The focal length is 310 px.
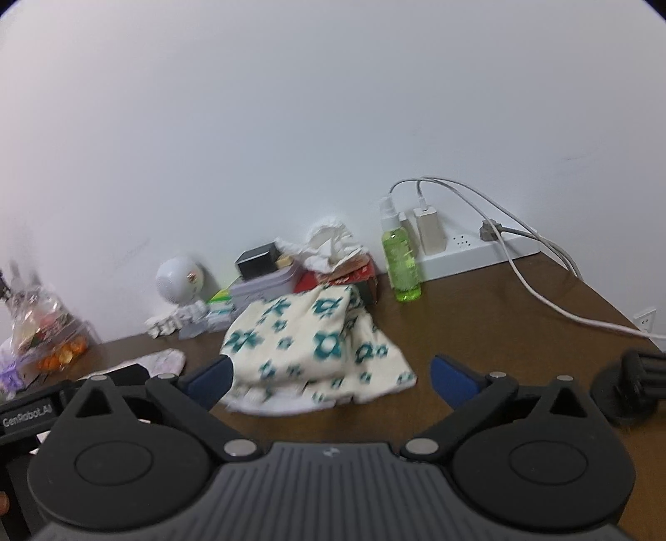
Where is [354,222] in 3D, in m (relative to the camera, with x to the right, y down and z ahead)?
(0.032, -0.077, 0.427)

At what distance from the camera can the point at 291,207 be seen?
44.6 centimetres

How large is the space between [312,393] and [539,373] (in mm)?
166

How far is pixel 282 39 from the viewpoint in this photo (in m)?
0.348

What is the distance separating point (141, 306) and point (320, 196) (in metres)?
0.463

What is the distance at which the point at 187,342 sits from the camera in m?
0.422

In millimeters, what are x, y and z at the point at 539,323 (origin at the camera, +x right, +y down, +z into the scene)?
(169, 38, 209)

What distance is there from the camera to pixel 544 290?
0.245m

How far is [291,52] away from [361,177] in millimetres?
216

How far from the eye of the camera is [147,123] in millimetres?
430

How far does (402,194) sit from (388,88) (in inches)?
5.88

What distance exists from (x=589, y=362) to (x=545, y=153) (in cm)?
32.7

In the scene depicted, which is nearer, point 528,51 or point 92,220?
point 528,51

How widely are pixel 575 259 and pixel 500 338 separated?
303 mm

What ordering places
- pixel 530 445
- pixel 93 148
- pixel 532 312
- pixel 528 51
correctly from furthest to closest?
pixel 93 148 → pixel 528 51 → pixel 532 312 → pixel 530 445

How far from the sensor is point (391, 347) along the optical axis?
254 mm

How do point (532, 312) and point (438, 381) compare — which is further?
point (532, 312)

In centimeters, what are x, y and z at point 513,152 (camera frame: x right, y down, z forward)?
(25.3, -17.4, 35.0)

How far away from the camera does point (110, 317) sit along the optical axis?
0.622 meters

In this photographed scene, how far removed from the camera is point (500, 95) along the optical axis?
32.4 cm

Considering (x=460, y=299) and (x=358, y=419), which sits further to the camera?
(x=460, y=299)

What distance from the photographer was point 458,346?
228mm

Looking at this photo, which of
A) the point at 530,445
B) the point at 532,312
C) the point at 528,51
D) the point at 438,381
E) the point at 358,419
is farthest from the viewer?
the point at 528,51
